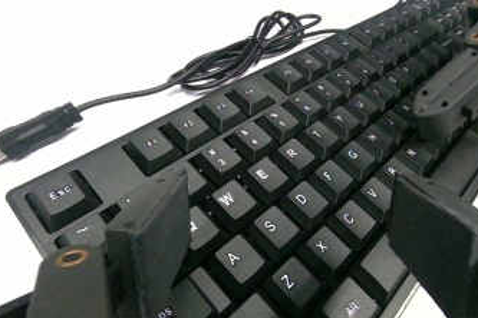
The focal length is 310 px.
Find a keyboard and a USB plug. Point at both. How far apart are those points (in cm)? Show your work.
Keyboard: at (293, 143), depth ≈ 14.4 cm
USB plug: at (15, 141), depth ≈ 13.3 cm
Difference in the image plane ≈ 12.1 cm
Depth difference = 14.4 − 13.3 = 1.1 cm
Straight-line distance = √(difference in the image plane² + depth difference²) = √(12.1² + 1.1²) = 12.1 cm
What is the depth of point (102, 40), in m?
0.195
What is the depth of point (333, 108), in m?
0.169
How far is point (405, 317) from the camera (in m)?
0.125
